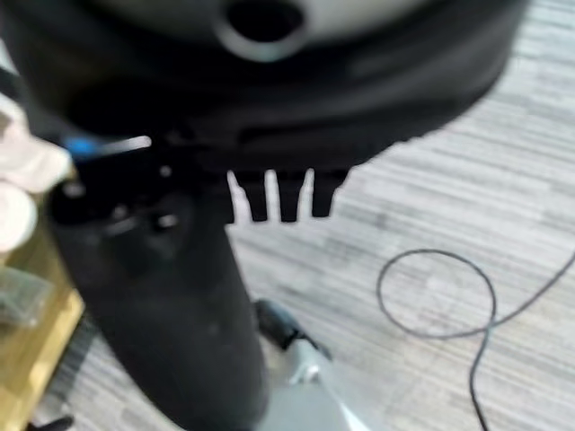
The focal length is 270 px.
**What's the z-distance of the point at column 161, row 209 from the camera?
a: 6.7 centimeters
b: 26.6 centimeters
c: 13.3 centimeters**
a

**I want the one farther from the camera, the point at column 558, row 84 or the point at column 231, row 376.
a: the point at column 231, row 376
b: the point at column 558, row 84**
b

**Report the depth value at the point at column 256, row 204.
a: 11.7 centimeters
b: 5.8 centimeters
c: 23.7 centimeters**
a

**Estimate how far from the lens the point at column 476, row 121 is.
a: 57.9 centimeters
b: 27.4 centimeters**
a

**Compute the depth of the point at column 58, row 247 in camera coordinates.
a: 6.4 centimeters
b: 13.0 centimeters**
a

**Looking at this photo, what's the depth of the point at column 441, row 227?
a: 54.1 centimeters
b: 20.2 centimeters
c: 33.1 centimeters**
a

